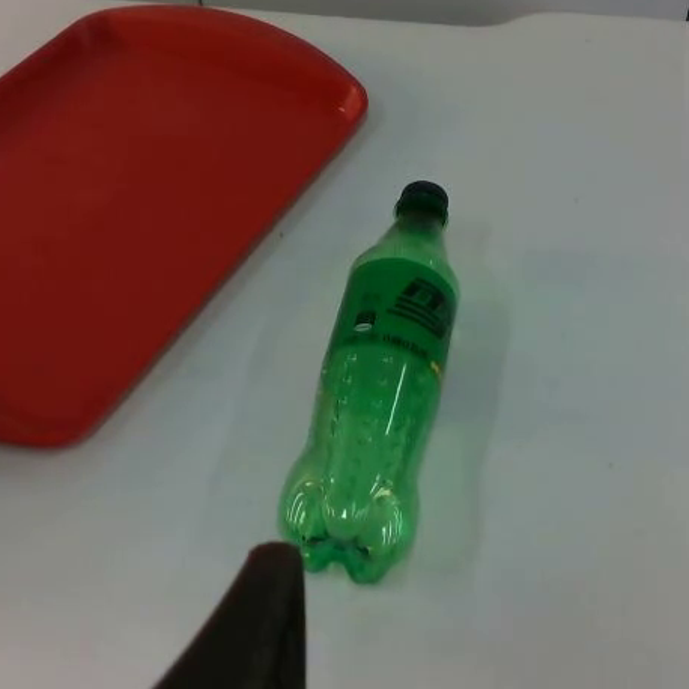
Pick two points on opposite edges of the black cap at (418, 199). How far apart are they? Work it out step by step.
True span ≈ 2.8 cm
Endpoints: (400, 196), (448, 205)
Span in pixels = sqrt((448 - 400)^2 + (205 - 196)^2) = 49 px
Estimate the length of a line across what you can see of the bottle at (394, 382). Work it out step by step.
True span ≈ 5.7 cm
Endpoints: (324, 365), (438, 393)
Span in pixels = sqrt((438 - 324)^2 + (393 - 365)^2) = 117 px
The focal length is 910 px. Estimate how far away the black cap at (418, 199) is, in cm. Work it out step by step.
Distance from the camera = focal length * true span / span in pixels = 910 * 2.8 / 49 = 52.0 cm
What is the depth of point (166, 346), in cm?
51.5
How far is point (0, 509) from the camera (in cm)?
45.7
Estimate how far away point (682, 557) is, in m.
0.424
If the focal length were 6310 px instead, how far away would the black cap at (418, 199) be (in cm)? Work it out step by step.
Distance from the camera = focal length * true span / span in pixels = 6310 * 2.8 / 49 = 360.6 cm
